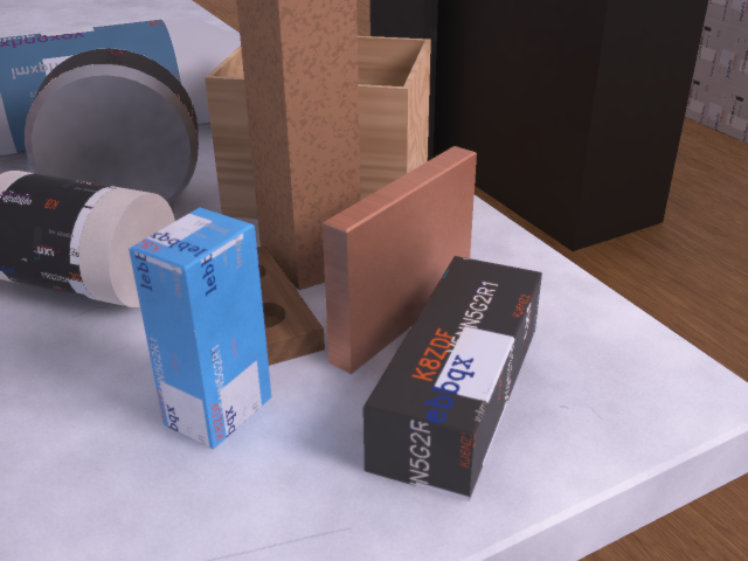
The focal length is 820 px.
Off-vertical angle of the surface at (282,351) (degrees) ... 0
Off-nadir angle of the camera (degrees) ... 57
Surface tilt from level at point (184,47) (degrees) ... 46
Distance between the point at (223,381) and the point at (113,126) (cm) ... 18
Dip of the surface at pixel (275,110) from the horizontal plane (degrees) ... 90
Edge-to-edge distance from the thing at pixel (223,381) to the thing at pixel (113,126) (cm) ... 14
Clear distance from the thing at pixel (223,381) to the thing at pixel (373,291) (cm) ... 3
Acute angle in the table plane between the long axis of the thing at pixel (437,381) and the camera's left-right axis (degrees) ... 68
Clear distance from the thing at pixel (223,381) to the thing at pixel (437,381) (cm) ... 5
